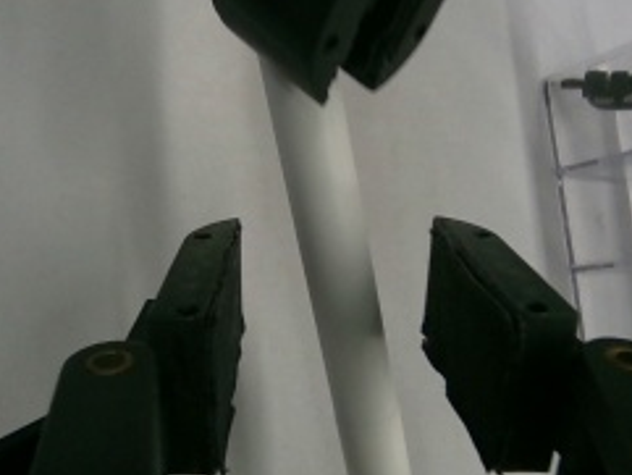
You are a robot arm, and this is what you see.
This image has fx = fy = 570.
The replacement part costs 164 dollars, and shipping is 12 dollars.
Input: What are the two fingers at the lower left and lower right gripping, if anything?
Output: Nothing, they are apart
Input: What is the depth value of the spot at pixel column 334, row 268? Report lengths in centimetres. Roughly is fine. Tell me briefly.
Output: About 10 cm.
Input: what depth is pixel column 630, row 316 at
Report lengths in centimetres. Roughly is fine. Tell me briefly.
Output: 22 cm or so.
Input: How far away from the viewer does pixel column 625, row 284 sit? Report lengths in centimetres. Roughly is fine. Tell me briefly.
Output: Roughly 22 cm from the viewpoint.
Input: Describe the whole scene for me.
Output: A long, smooth, pale rod or tube runs from the top of the view down to the bottom edge, against a plain whitish background. Dark gripper-like parts show at the lower left, lower right and top. At the right edge is part of a clear, box-like object with a small dark item by it.
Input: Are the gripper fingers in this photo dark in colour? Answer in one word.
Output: Yes
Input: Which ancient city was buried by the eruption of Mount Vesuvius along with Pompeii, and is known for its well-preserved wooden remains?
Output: Herculaneum was buried by the same eruption in AD 79.
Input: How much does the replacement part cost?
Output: 164 dollars
